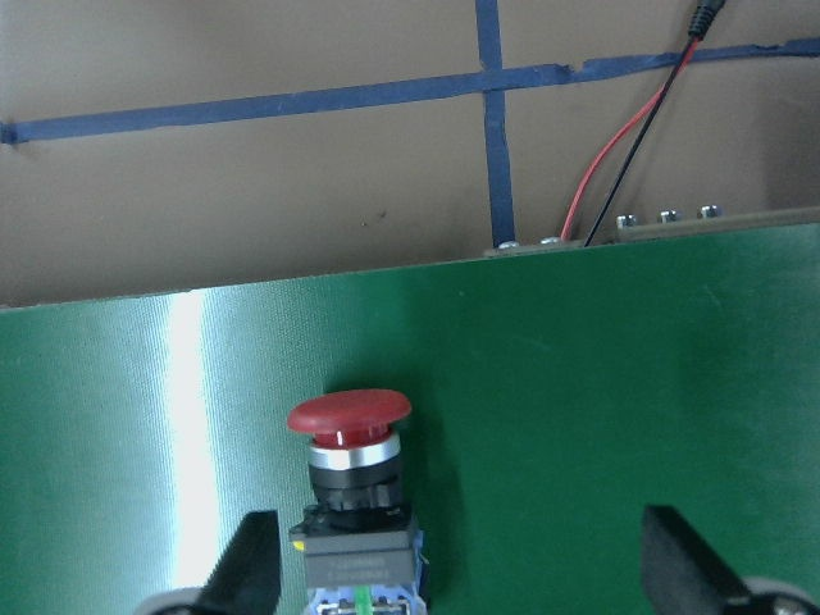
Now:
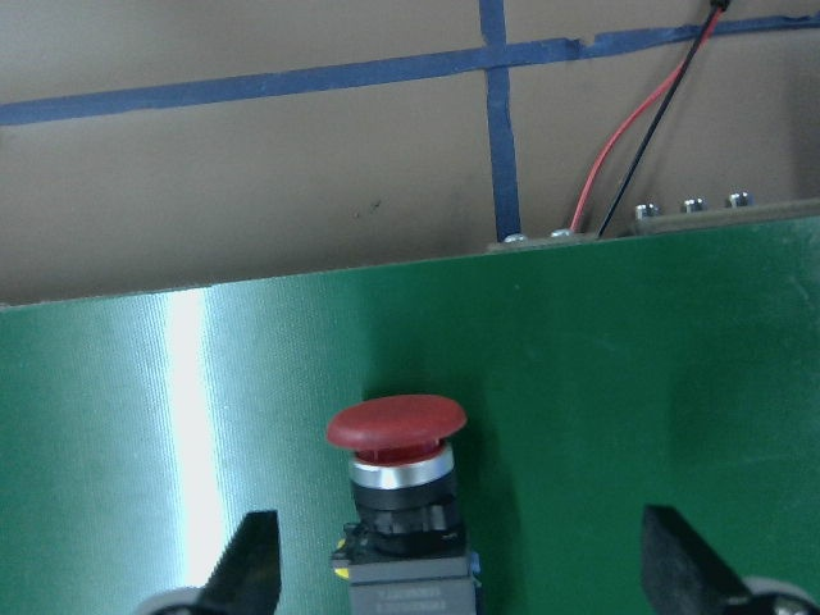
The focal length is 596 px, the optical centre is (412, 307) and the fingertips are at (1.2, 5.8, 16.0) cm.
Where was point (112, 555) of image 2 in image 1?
[97, 534]
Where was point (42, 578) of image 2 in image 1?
[34, 556]
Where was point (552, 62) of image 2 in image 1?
[544, 85]
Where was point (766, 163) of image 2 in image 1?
[740, 177]
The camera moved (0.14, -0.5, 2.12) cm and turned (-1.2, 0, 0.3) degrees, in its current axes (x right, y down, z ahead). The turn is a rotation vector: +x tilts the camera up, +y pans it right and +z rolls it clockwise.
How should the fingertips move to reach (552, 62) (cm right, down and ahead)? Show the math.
In image 1: (544, 85)
Lens distortion: small
Corrected for the turn = (544, 85) rotated by (1.2, 0, -0.3) degrees = (544, 70)
Disparity in x = 544 - 552 = -8 px, too small to triangulate
Depth by eye ≈ 25.2 cm
Right of the camera = (x - centre x) · depth / focal length = (552 - 412) · 25.2 / 596 = 5.9 cm
Down from the camera = (y - centre y) · depth / focal length = (62 - 307) · 25.2 / 596 = -10.4 cm
From the fingertips = (right, down, depth) - fingertips = (5.9, -10.4, 25.2) - (1.2, 5.8, 16.0) = (4.7, -16.2, 9.2) cm
Between the fingers? no
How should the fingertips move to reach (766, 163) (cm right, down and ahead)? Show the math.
In image 1: (740, 177)
Lens distortion: small
Corrected for the turn = (740, 177) rotated by (1.2, 0, -0.3) degrees = (741, 162)
Disparity in x = 741 - 766 = -25 px
Pixels from centre = 741 - 412 = 329 px
Depth = (focal length · move right - pixels from centre · move ahead) / disparity = (596 · 0.14 - 329 · 2.12) / (-25) = (83.44 - 697.48) / (-25) = -614.04 / (-25) = 24.6 cm
Right of the camera = (x - centre x) · depth / focal length = (766 - 412) · 24.6 / 596 = 14.6 cm
Down from the camera = (y - centre y) · depth / focal length = (163 - 307) · 24.6 / 596 = -5.9 cm
From the fingertips = (right, down, depth) - fingertips = (14.6, -5.9, 24.6) - (1.2, 5.8, 16.0) = (13.4, -11.7, 8.6) cm
Between the fingers? no
